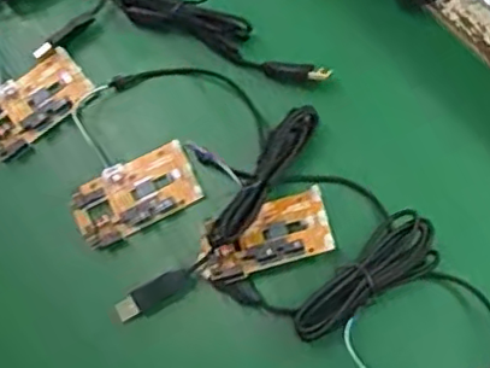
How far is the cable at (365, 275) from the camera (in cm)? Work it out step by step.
Edge pixels: (292, 319), (434, 231)
Real span: about 9.9 cm
Apparent span = sqrt((434 - 292)^2 + (319 - 231)^2) = 167 px
Focal length: about 710 px
Distance = focal length * real span / apparent span = 710 * 9.9 / 167 = 42.1 cm
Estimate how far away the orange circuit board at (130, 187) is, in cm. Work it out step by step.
Edge pixels: (76, 223), (192, 165)
Real span: about 8.3 cm
Apparent span = sqrt((192 - 76)^2 + (223 - 165)^2) = 130 px
Distance = focal length * real span / apparent span = 710 * 8.3 / 130 = 45.3 cm
